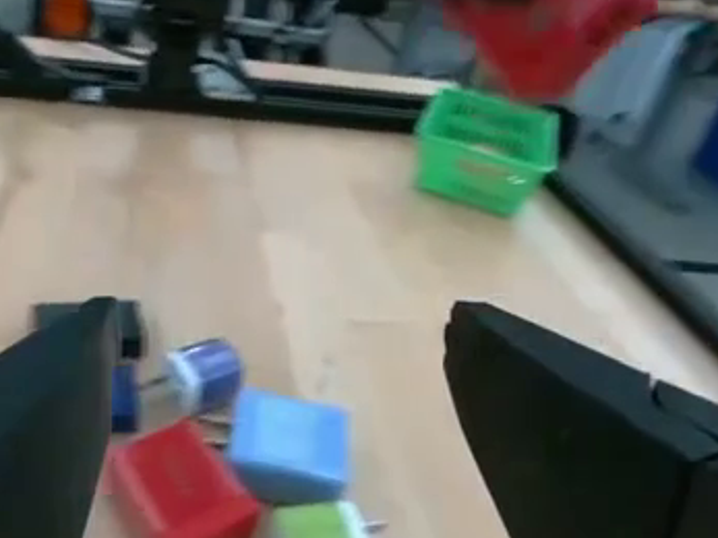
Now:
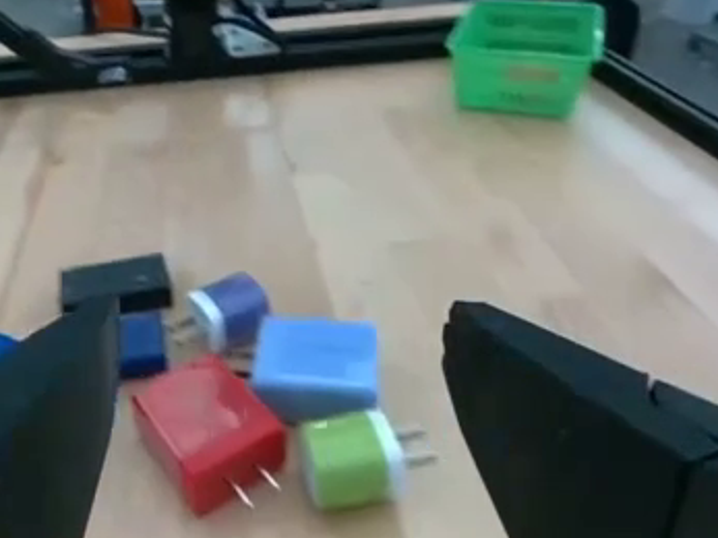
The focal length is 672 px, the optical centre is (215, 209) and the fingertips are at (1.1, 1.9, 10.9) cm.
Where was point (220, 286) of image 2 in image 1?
[198, 349]
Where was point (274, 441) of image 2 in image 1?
[248, 522]
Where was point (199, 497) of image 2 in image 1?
out of view
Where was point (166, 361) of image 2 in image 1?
[137, 420]
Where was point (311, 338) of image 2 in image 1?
[286, 418]
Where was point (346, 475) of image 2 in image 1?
out of view
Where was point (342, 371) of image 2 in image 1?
[314, 457]
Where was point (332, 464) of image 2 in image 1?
out of view
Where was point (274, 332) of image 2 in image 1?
[250, 406]
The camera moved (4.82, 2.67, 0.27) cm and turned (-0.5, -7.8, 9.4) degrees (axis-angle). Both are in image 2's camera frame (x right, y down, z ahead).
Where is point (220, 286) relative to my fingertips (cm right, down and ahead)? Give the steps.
Match in image 1: (198, 349)
Lens distortion: small
Corrected for the turn = (198, 349) rotated by (0.5, 7.8, -9.4) degrees = (312, 337)
Disparity in x = 312 - 220 = 92 px
Pixels from centre = 312 - 215 = 97 px
Depth = (focal length × move right - pixels from centre × move ahead) / disparity = (672 × 4.82 - 97 × 0.27) / 92 = (3239.04 - 26.19) / 92 = 3212.85 / 92 = 34.9 cm
Right of the camera = (x - centre x) × depth / focal length = (220 - 215) × 34.9 / 672 = 0.3 cm
Down from the camera = (y - centre y) × depth / focal length = (286 - 209) × 34.9 / 672 = 4.0 cm
From the fingertips = (right, down, depth) - fingertips = (0.3, 4.0, 34.9) - (1.1, 1.9, 10.9) = (-0.8, 2.1, 24.0) cm
Is that point where the fingertips would close? no
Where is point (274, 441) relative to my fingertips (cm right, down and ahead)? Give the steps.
Match in image 1: (248, 522)
Lens distortion: small
Corrected for the turn = (248, 522) rotated by (0.5, 7.8, -9.4) degrees = (392, 504)
Disparity in x = 392 - 274 = 118 px
Pixels from centre = 392 - 215 = 177 px
Depth = (focal length × move right - pixels from centre × move ahead) / disparity = (672 × 4.82 - 177 × 0.27) / 118 = (3239.04 - 47.79) / 118 = 3191.25 / 118 = 27.0 cm
Right of the camera = (x - centre x) × depth / focal length = (274 - 215) × 27.0 / 672 = 2.4 cm
Down from the camera = (y - centre y) × depth / focal length = (441 - 209) × 27.0 / 672 = 9.3 cm
From the fingertips = (right, down, depth) - fingertips = (2.4, 9.3, 27.0) - (1.1, 1.9, 10.9) = (1.3, 7.4, 16.1) cm
Is that point where the fingertips would close? no
